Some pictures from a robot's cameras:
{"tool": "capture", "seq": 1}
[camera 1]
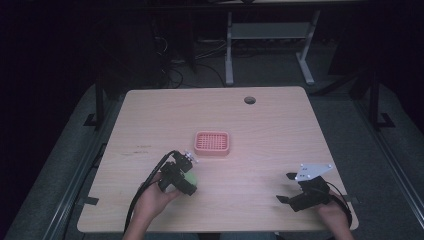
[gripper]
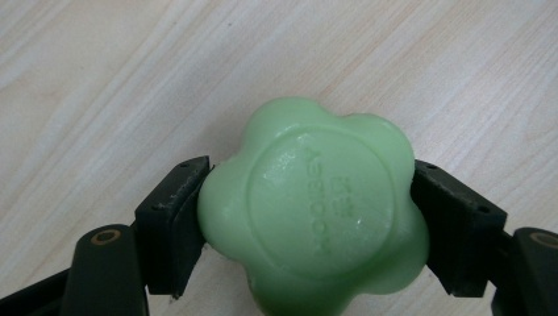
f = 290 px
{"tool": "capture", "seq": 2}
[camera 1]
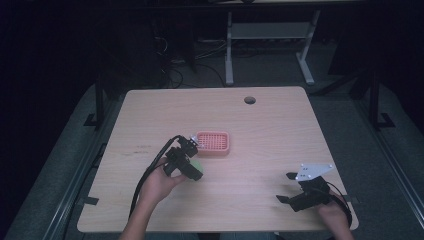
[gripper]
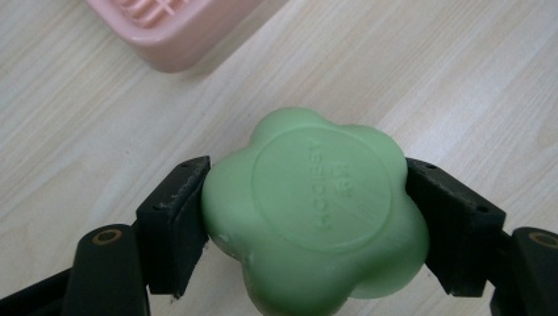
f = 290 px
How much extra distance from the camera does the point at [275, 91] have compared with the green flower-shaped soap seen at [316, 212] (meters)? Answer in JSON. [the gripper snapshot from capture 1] {"value_m": 0.058}
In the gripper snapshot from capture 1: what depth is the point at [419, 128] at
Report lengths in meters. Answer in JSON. {"value_m": 0.132}
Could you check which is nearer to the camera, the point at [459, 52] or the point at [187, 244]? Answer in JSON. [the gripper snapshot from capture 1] {"value": "point at [187, 244]"}
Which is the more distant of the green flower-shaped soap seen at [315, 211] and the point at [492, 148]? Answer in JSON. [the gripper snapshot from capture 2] {"value": "point at [492, 148]"}
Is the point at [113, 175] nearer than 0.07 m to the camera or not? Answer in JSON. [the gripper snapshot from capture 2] {"value": false}
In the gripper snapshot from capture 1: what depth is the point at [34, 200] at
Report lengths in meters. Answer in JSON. {"value_m": 0.132}
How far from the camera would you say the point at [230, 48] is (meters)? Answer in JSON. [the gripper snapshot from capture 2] {"value_m": 0.162}
